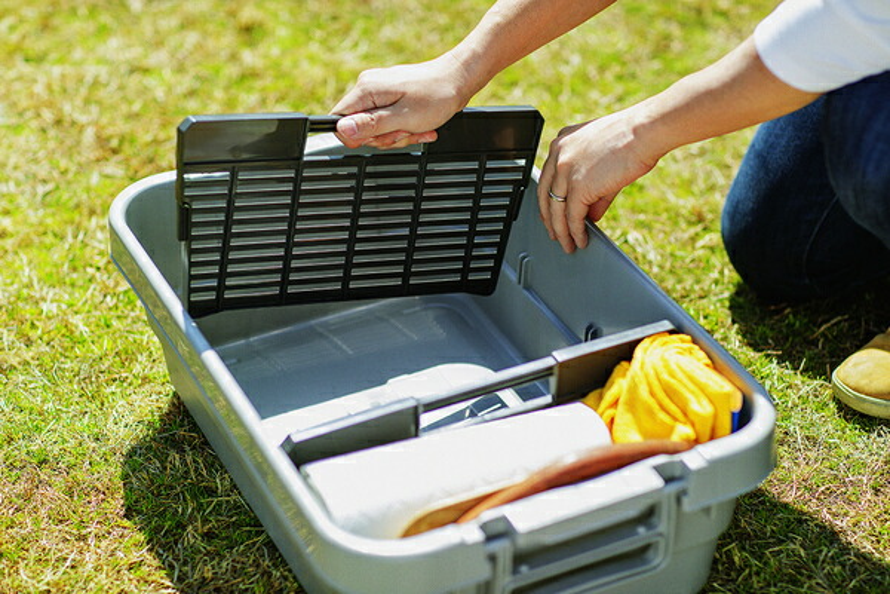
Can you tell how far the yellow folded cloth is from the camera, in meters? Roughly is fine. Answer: 1.3 meters.
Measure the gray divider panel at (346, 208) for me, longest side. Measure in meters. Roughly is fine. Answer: 0.3 meters.
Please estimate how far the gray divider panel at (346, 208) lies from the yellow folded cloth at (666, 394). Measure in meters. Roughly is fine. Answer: 0.4 meters.
